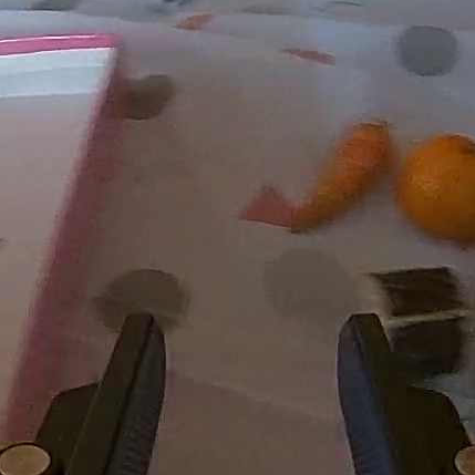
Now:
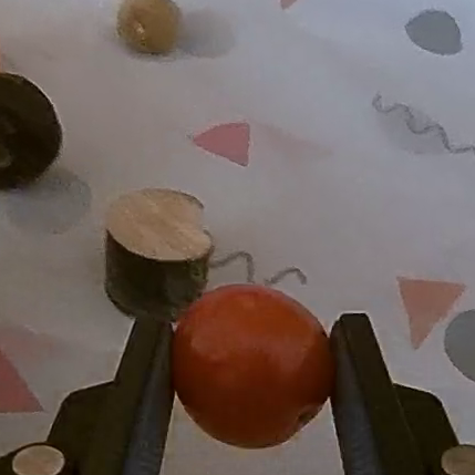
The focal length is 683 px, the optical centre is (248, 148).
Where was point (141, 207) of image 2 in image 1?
out of view
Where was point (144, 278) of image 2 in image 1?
out of view
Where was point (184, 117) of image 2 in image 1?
out of view
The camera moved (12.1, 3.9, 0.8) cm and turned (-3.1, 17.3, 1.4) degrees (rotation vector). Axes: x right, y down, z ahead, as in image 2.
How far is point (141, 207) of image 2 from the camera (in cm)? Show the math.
In image 1: out of view, so can't triangulate
Estimated depth: about 20.3 cm
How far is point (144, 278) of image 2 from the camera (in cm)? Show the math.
In image 1: out of view, so can't triangulate
Estimated depth: about 18.9 cm
